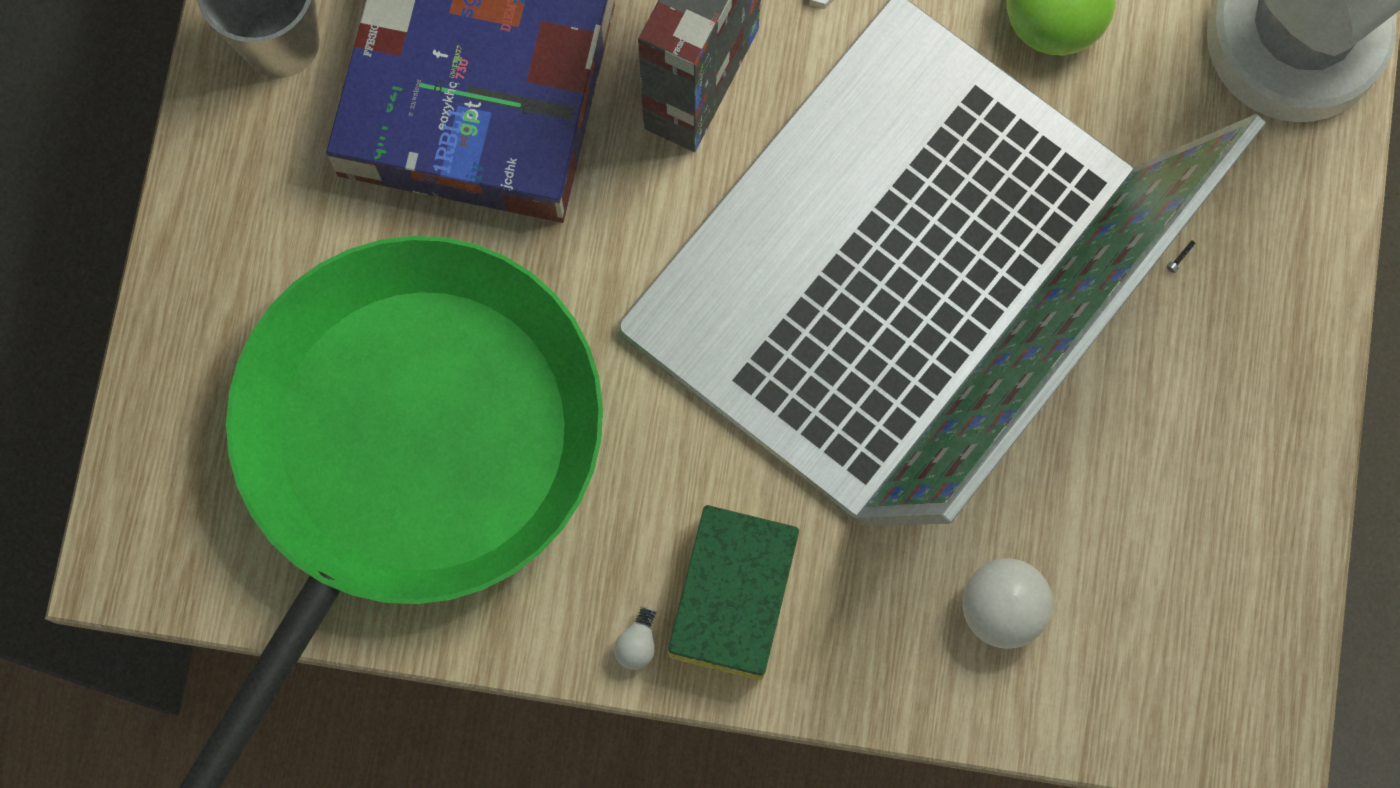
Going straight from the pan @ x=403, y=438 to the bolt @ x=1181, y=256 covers 0.53 metres.
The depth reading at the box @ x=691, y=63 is 1.33 metres.
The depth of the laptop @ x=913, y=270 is 1.46 metres.
